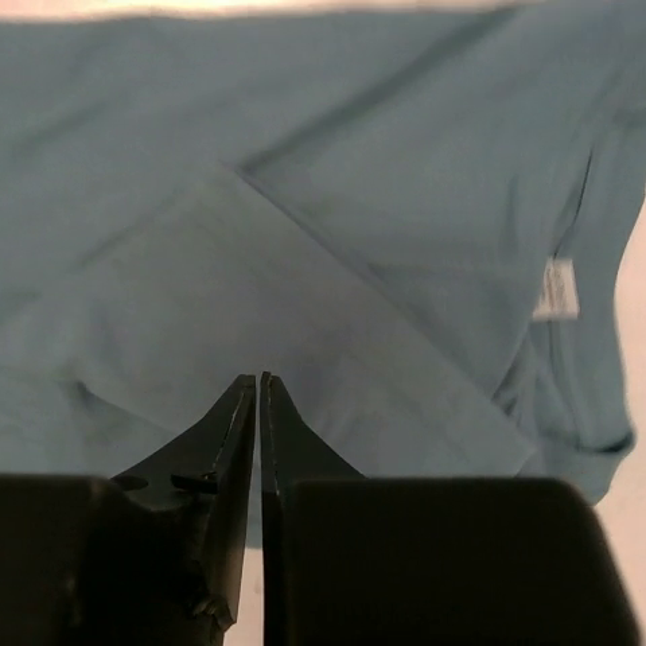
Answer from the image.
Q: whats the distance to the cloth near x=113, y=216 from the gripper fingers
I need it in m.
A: About 0.110 metres.
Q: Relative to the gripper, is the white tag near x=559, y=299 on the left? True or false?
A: False.
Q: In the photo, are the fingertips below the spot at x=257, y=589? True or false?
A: False.
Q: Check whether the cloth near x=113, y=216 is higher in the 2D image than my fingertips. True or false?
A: True.
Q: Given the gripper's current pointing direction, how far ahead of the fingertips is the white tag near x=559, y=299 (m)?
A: About 0.073 metres.
